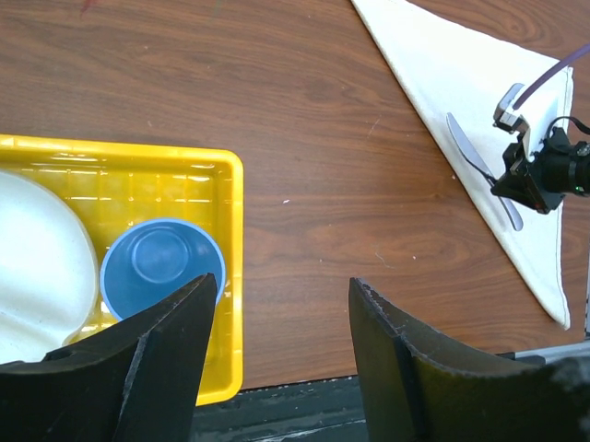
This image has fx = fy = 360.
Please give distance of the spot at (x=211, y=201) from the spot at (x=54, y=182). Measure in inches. 5.9 inches
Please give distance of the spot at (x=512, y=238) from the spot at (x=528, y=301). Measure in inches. 4.9 inches
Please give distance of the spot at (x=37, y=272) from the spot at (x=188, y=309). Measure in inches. 11.5 inches
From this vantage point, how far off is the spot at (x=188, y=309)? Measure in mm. Roughly 111 millimetres.
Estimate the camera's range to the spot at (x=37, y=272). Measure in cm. I'd say 32.1 centimetres.
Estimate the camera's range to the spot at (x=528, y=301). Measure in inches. Looks like 24.7 inches.
